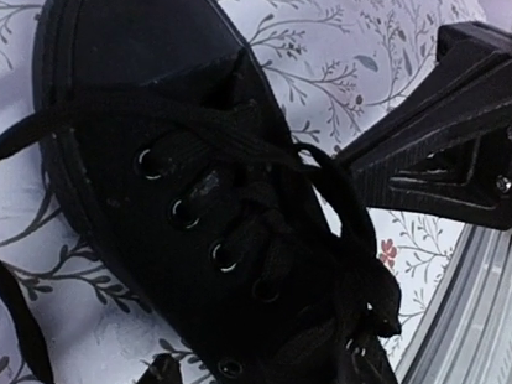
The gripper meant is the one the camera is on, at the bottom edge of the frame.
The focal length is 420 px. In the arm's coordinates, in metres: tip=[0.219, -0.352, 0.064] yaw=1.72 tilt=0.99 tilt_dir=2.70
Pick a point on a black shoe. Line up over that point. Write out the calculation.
Black shoe: pixel (173, 165)
Spot straight below the gripper: (208, 360)
Offset right in the picture: about -0.017 m
Offset up in the picture: about 0.053 m
Picture right, in the arm's axes = (cos(yaw), sin(yaw)) = (cos(1.72), sin(1.72)) = (-0.149, 0.989)
Picture up, in the arm's axes = (-sin(yaw), cos(yaw)) = (-0.989, -0.149)
Move = offset right * picture right + offset up * picture up = -0.017 * (-0.149, 0.989) + 0.053 * (-0.989, -0.149) = (-0.050, -0.025) m
Target = tip + move = (0.219, -0.352) + (-0.050, -0.025) = (0.169, -0.377) m
Length of the move = sqrt((-0.050)^2 + (-0.025)^2) = 0.056 m
Already lined up (within 0.02 m)? 0.056 >= 0.02, so no
